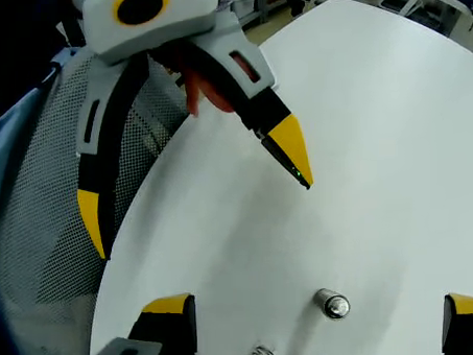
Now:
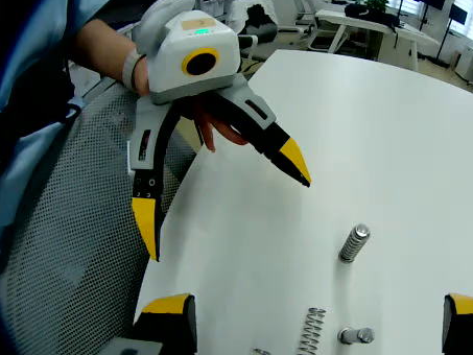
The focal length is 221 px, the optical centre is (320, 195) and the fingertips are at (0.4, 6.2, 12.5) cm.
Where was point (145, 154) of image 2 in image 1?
[91, 133]
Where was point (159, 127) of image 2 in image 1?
[108, 97]
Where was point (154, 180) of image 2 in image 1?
[99, 167]
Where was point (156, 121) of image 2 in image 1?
[106, 88]
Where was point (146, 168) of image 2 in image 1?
[90, 153]
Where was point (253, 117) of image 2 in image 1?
[236, 78]
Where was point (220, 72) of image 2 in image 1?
[175, 16]
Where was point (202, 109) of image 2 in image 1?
[181, 59]
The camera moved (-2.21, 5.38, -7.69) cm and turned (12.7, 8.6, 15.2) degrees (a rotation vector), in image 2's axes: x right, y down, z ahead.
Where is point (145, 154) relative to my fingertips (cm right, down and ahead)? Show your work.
Match in image 1: (91, 133)
Lens distortion: too large to triangulate
Depth by eye ≈ 13.2 cm
Right of the camera ≈ -13.9 cm
Down from the camera ≈ -3.3 cm
Offset = (right, down, depth) - fingertips = (-13.9, -3.3, 13.2) - (0.4, 6.2, 12.5) = (-14.3, -9.5, 0.7) cm
Is that point where the fingertips would close? no
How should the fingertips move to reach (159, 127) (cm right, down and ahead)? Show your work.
Match in image 1: (108, 97)
Lens distortion: too large to triangulate
Depth by eye ≈ 13.8 cm
Right of the camera ≈ -13.1 cm
Down from the camera ≈ -5.5 cm
Offset = (right, down, depth) - fingertips = (-13.1, -5.5, 13.8) - (0.4, 6.2, 12.5) = (-13.5, -11.7, 1.3) cm
Is that point where the fingertips would close? no
